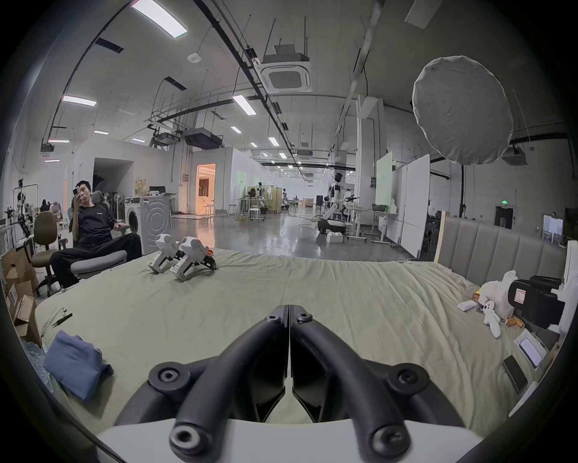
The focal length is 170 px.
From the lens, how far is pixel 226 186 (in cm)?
661.3

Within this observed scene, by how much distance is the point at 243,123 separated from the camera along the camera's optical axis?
6312 millimetres

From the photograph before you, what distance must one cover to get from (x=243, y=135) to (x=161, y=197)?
634.1 centimetres

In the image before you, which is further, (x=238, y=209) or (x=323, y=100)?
(x=238, y=209)

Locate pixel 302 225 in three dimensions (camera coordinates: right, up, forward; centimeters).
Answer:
(42.5, 20.5, 531.5)

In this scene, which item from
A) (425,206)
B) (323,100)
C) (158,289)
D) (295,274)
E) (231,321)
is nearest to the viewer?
(231,321)

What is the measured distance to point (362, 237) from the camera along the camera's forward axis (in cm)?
403.5

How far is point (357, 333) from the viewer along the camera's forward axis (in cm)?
40.7

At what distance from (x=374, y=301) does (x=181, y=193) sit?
305.64 inches

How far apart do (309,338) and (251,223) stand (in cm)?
547.4

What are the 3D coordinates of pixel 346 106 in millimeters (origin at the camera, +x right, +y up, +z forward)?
(1913, 4221, 4523)

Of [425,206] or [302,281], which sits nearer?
[302,281]

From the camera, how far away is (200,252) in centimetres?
73.1

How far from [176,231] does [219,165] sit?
12.978 ft

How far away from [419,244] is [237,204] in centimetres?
654.4

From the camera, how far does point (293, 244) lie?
3.355 metres

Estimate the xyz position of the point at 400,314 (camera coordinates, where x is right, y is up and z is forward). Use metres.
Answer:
(0.392, -0.291, 0.472)

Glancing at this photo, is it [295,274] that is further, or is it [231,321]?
[295,274]

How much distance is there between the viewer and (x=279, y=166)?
719.4 cm

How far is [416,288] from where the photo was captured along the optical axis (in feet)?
2.049

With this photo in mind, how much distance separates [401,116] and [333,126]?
3.037m

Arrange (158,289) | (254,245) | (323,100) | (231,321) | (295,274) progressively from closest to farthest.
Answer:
(231,321)
(158,289)
(295,274)
(254,245)
(323,100)

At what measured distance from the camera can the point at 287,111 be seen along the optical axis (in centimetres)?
612.5
